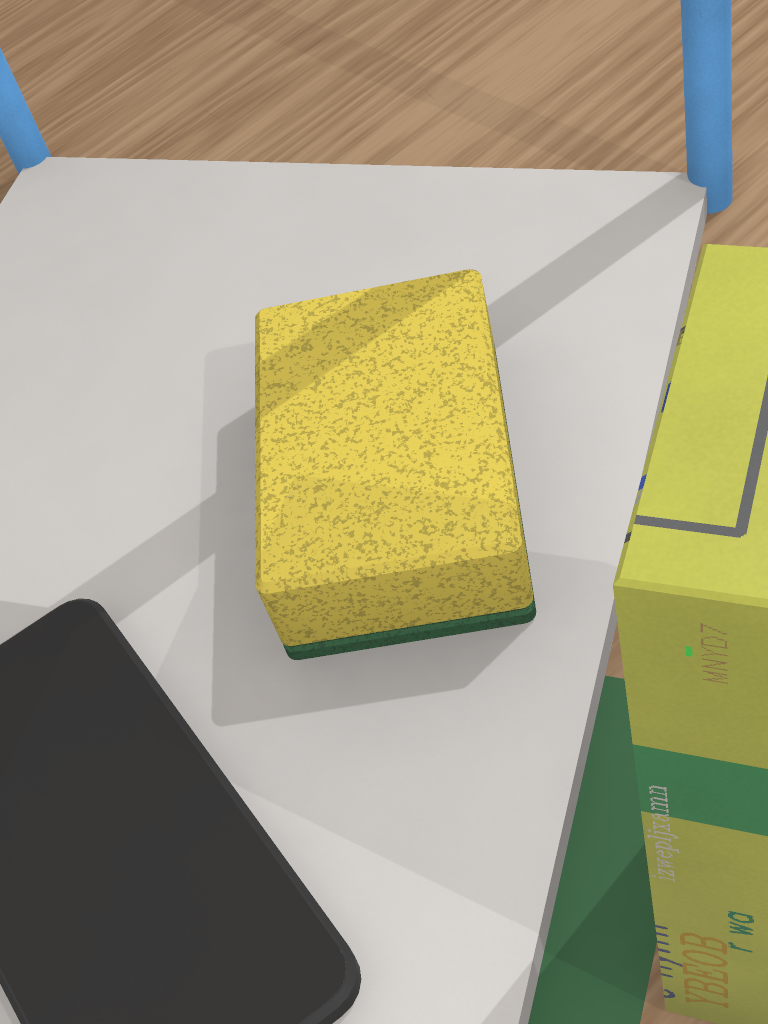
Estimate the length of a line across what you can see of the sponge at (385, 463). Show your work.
Real size ≈ 6.7 cm
Endpoints: (255, 484), (509, 444)
Size in the image = sqrt((509 - 255)^2 + (484 - 444)^2) = 257 px
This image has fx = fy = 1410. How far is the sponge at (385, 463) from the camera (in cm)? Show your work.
Distance = focal length * real size / size in the image = 1410 * 6.7 / 257 = 36.8 cm
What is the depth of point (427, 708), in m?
0.355
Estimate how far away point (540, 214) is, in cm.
46.2
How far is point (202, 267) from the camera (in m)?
0.480
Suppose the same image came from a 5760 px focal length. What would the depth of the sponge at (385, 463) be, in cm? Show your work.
Distance = focal length * real size / size in the image = 5760 * 6.7 / 257 = 150.2 cm
